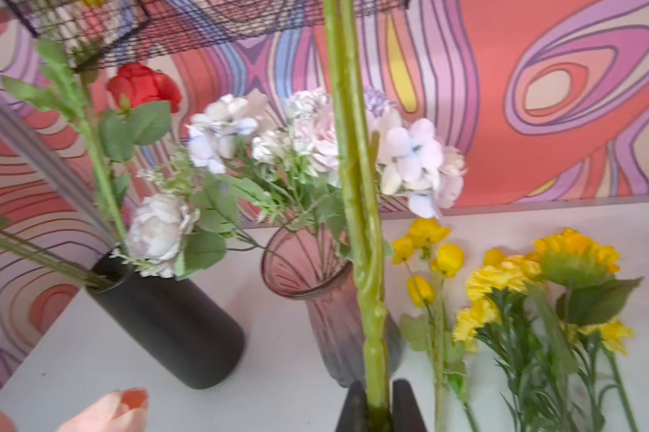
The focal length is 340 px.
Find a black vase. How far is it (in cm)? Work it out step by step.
Position in the image: (193, 338)
Endpoints: (103, 256), (231, 372)
Size in pixels = √((231 - 103)² + (372 - 256)²) = 173 px
Physical size ≈ 22.0 cm
Depth = focal length · physical size / size in pixels = 340 · 22.0 / 173 = 43.2 cm
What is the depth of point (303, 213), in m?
0.29
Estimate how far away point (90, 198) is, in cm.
78.2
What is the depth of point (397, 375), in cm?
44.4
